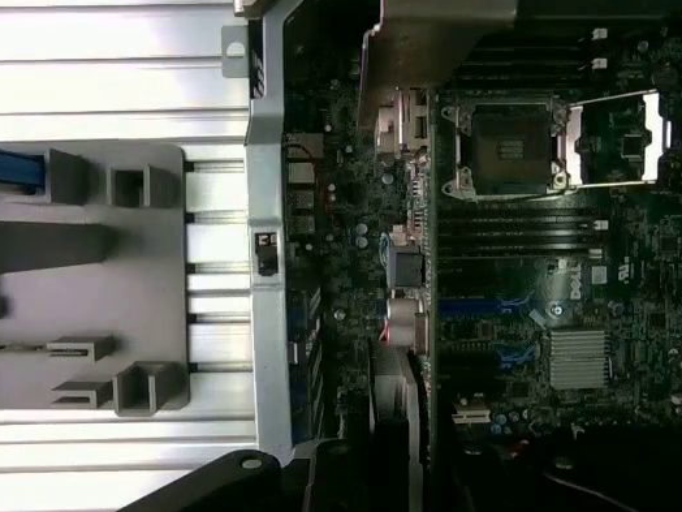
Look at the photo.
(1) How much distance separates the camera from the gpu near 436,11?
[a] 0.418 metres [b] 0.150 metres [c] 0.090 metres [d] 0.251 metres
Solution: c
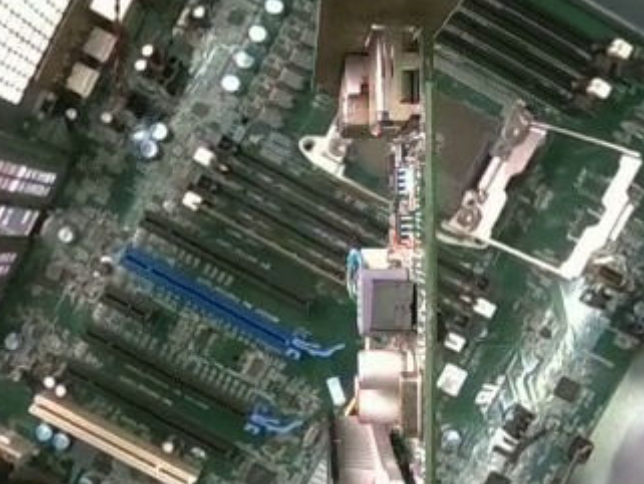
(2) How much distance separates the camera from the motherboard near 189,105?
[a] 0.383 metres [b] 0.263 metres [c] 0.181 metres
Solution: a
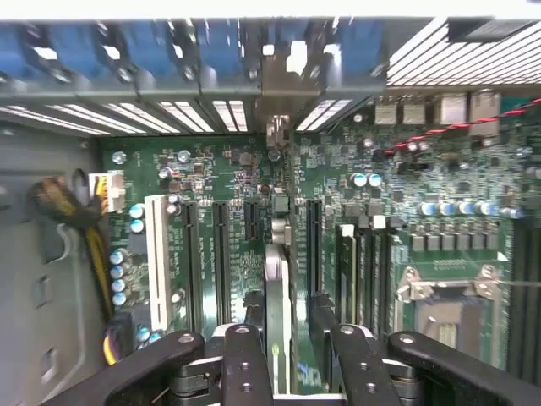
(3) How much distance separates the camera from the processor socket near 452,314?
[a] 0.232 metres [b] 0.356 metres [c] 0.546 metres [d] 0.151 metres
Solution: a
